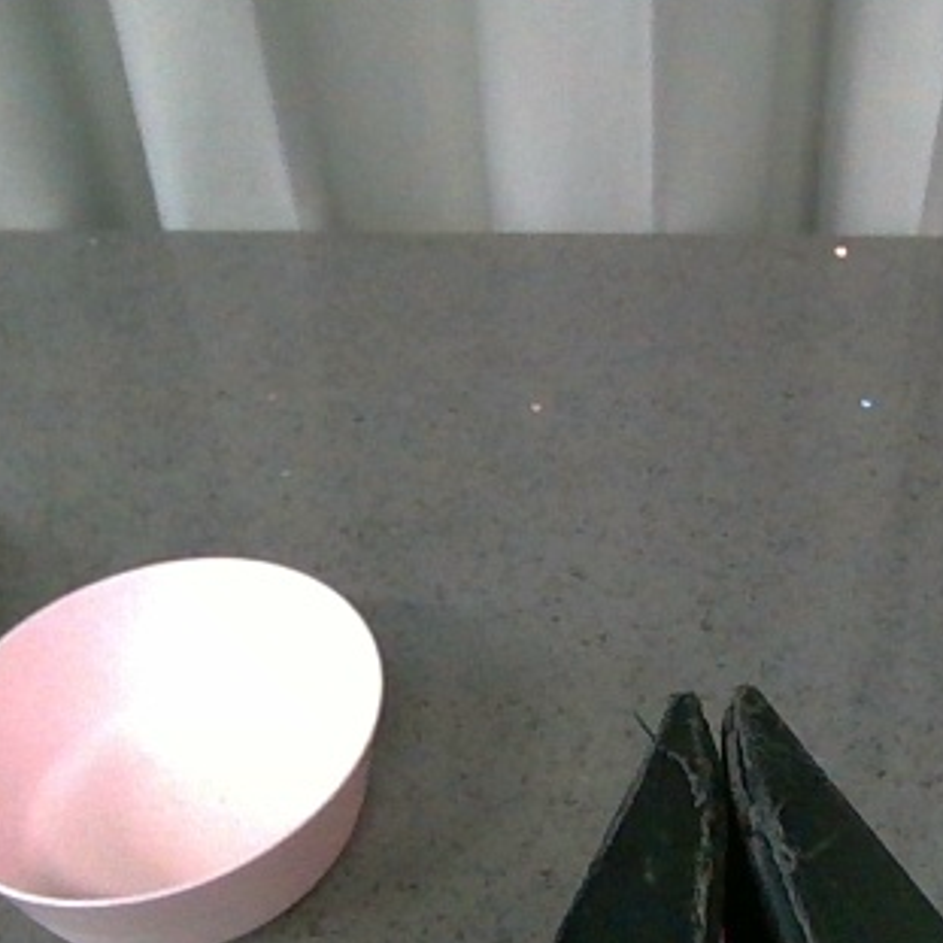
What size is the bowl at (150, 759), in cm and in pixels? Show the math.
Actual size ≈ 12.0 cm
Opposite edges: (43, 922), (284, 569)
Apparent size = √((284 - 43)² + (922 - 569)²) = 427 px
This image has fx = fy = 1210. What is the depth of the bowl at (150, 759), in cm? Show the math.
Depth = focal length × actual size / apparent size = 1210 × 12.0 / 427 = 34.0 cm
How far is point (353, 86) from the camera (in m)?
0.644
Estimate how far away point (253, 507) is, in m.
0.472
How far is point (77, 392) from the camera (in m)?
0.540
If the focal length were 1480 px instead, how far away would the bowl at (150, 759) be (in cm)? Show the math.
Depth = focal length × actual size / apparent size = 1480 × 12.0 / 427 = 41.6 cm
